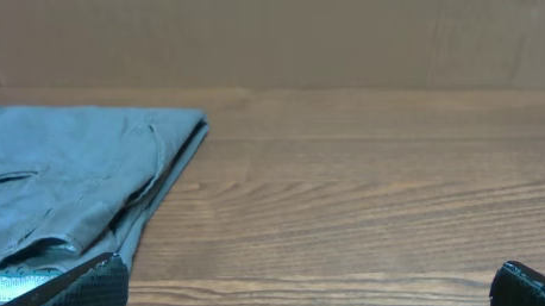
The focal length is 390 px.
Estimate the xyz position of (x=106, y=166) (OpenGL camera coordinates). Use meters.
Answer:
(-0.149, -0.011, -0.368)

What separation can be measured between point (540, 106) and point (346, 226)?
0.415 metres

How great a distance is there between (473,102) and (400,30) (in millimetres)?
156

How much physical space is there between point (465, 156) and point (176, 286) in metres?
0.340

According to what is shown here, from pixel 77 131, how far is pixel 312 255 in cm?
27.6

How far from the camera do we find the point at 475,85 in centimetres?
60.0

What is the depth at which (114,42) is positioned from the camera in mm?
590

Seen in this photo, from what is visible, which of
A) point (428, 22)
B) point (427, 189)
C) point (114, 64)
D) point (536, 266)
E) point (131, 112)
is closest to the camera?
point (536, 266)

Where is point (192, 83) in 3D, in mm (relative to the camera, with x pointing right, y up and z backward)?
(-125, 109, -623)

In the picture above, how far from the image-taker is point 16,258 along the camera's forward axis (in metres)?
0.294

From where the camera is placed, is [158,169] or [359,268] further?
[158,169]

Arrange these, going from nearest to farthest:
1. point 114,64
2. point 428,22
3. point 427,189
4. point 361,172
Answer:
point 427,189, point 361,172, point 428,22, point 114,64

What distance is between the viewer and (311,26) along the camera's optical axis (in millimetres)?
560

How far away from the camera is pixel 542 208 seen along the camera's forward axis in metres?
0.352

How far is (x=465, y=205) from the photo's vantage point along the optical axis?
362 mm

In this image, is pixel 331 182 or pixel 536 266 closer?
pixel 536 266

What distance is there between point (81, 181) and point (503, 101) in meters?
0.567

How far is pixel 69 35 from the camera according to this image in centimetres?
58.8

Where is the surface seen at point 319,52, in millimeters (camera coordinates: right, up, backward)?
(73, 153, -583)

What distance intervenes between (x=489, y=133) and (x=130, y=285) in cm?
44.4

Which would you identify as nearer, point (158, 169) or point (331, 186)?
point (158, 169)

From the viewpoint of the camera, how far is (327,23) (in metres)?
0.555

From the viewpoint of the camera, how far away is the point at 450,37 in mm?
557
